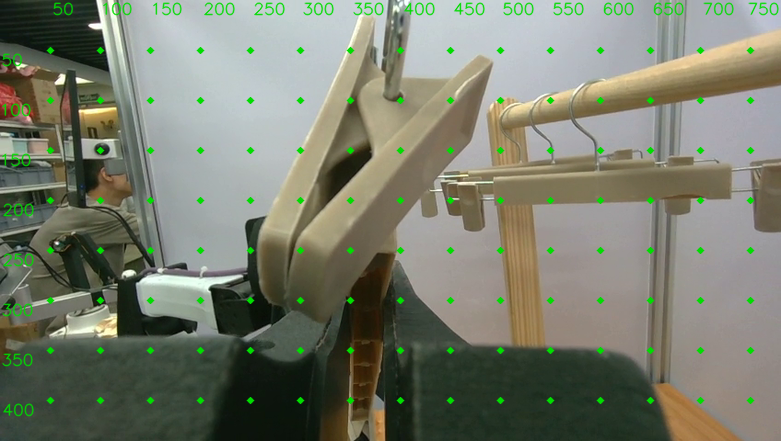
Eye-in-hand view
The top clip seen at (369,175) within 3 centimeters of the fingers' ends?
no
